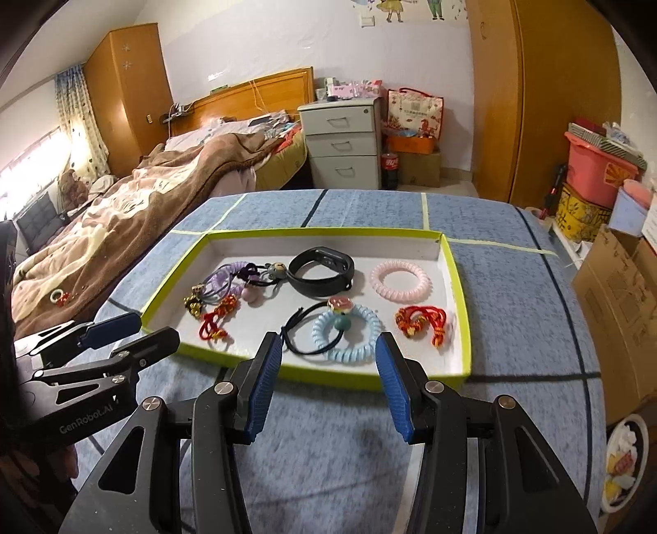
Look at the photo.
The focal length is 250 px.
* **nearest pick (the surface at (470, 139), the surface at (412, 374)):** surface at (412, 374)
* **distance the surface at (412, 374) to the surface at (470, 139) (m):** 1.803
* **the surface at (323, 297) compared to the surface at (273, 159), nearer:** surface at (323, 297)
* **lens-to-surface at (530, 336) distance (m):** 0.160
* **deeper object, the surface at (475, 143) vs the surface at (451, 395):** surface at (475, 143)
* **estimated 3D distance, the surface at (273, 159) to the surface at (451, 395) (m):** 1.181
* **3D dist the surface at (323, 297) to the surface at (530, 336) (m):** 0.193
